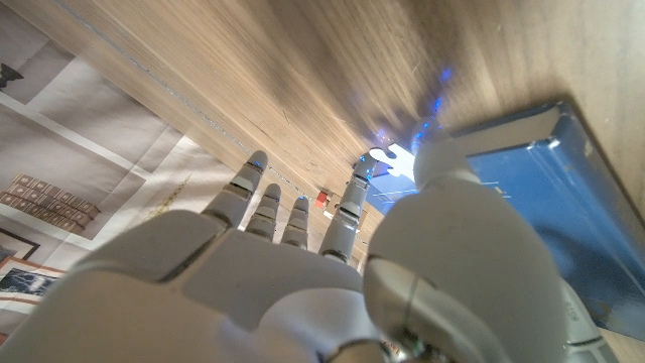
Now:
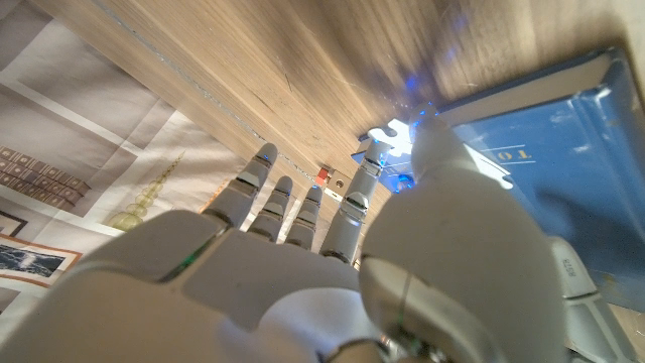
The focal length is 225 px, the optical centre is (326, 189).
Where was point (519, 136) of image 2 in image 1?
[492, 174]
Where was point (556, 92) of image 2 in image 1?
[518, 138]
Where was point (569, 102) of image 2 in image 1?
[528, 149]
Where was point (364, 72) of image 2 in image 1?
[352, 111]
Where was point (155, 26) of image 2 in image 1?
[166, 67]
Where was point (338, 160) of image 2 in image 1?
[335, 185]
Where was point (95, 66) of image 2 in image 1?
[110, 97]
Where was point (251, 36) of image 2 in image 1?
[251, 78]
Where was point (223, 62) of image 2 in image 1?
[226, 97]
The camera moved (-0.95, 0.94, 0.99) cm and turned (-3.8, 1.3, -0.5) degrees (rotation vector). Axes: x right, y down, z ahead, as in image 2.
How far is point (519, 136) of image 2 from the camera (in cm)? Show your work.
Match in image 1: (492, 174)
Lens distortion: small
With the camera's turn undone = (492, 174) rotated by (3.8, -1.3, 0.5) degrees = (485, 161)
Disparity in x = 485 - 519 = -34 px
Pixels from centre = 485 - 326 = 159 px
Depth = (focal length * move right - pixels from centre * move ahead) / disparity = (225 * (-0.95) - 159 * 0.99) / (-34) = (-213.75 - 157.41) / (-34) = -371.16 / (-34) = 10.9 cm
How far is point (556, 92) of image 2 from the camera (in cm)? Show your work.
Match in image 1: (518, 138)
Lens distortion: small, but non-square pixels can throw off triangulation
Estimated depth ≈ 8.9 cm
